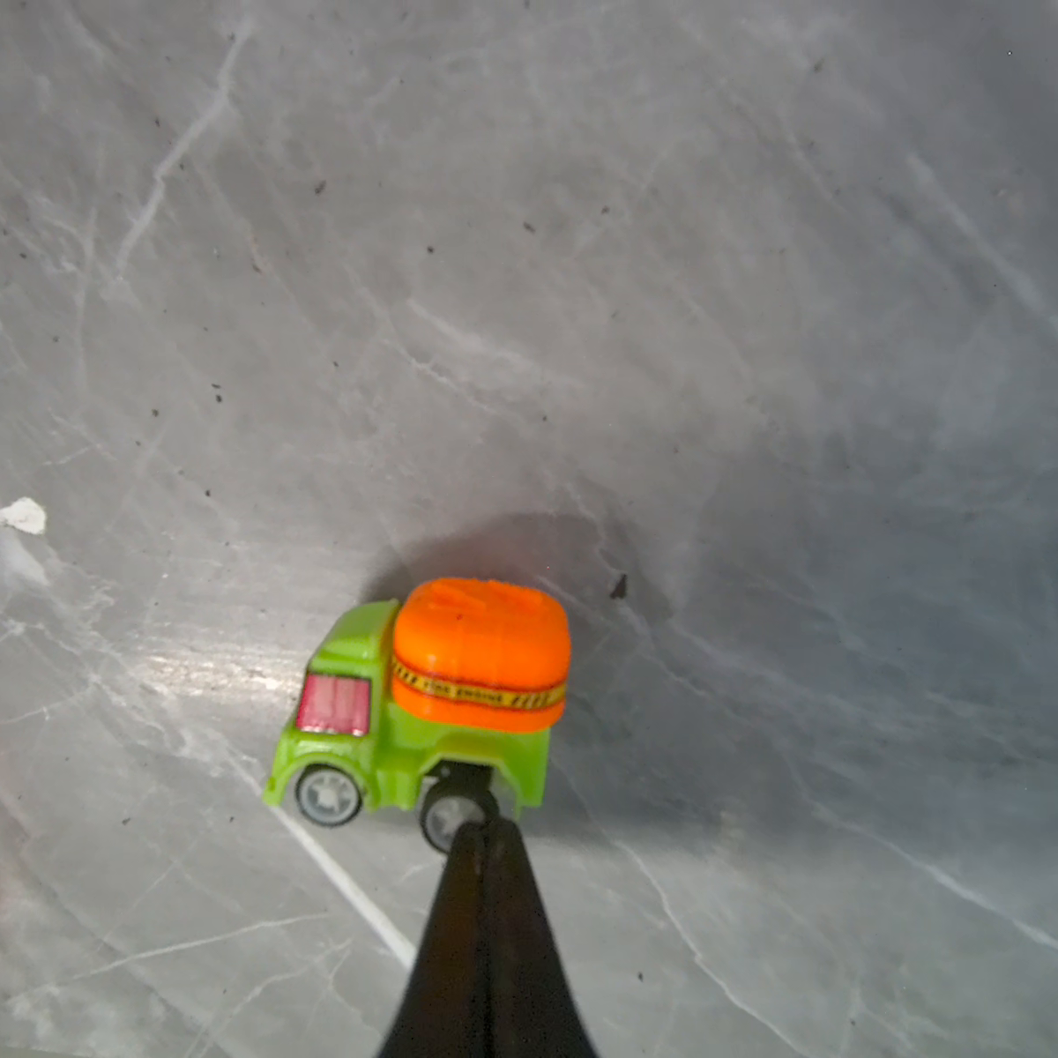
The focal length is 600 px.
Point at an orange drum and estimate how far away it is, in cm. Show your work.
Pixel: (478, 633)
Endpoints: (393, 642), (569, 666)
Size in pixels = √((569 - 393)² + (666 - 642)²) = 178 px
Actual size ≈ 3.0 cm
Depth = focal length · actual size / size in pixels = 600 · 3.0 / 178 = 10.1 cm
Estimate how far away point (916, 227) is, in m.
0.106
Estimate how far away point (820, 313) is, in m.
0.109
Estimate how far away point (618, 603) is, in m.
0.118
